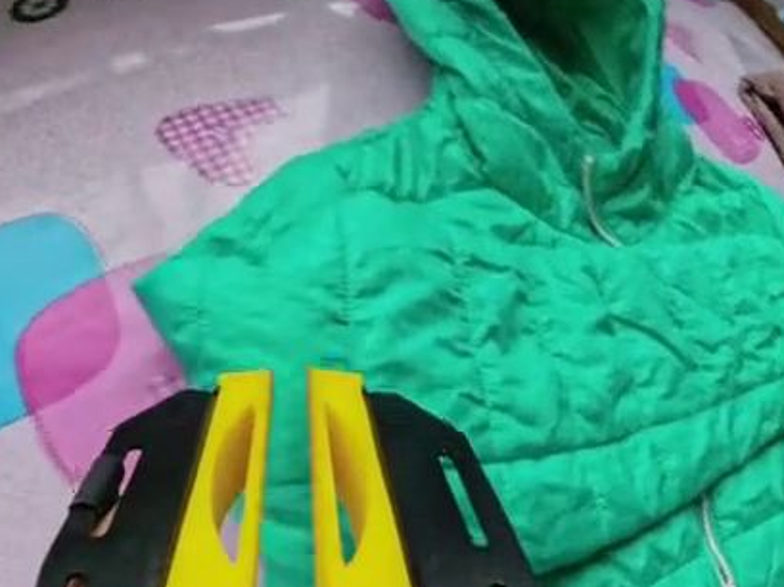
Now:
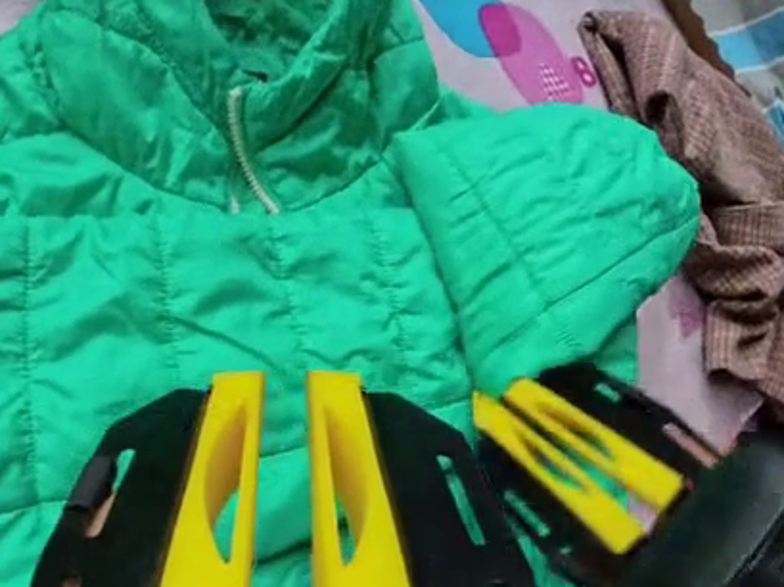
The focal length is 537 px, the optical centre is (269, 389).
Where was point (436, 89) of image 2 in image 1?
[692, 154]
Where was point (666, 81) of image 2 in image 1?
out of view
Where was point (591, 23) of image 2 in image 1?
[748, 87]
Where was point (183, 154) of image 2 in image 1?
[567, 205]
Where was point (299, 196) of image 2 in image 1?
[632, 235]
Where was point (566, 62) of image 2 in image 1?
[740, 122]
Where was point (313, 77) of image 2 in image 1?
[641, 148]
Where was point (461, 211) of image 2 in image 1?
[744, 238]
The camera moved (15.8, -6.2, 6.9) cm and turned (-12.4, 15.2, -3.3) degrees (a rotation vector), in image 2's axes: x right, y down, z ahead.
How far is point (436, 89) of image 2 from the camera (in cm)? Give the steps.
In image 1: (692, 154)
Lens distortion: too large to triangulate
Depth: about 28.8 cm
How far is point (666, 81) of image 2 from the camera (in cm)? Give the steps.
In image 1: out of view, so can't triangulate
Depth: about 35.1 cm
